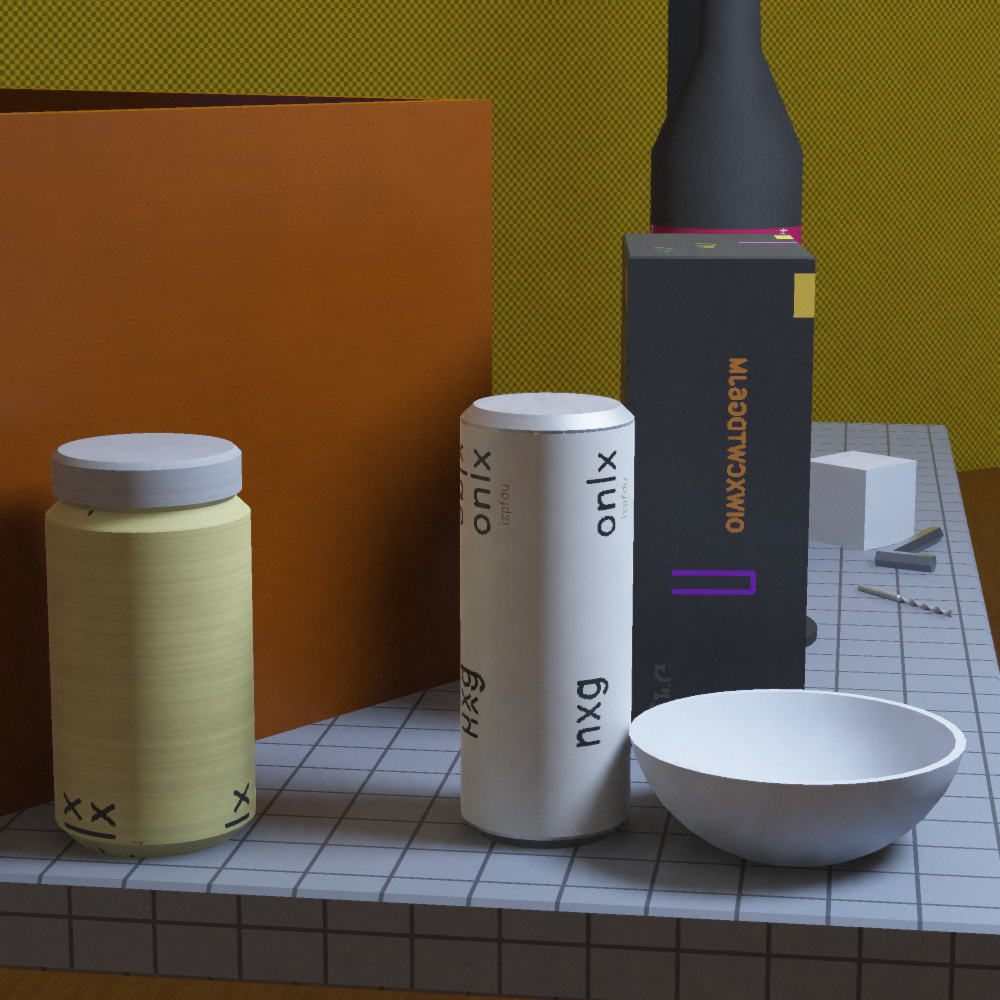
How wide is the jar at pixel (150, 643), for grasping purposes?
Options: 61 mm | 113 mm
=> 61 mm
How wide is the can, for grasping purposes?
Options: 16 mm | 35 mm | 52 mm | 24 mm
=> 52 mm
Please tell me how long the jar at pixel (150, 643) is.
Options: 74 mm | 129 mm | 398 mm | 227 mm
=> 129 mm
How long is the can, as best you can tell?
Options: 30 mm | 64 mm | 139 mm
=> 139 mm
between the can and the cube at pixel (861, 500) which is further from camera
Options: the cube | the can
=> the cube
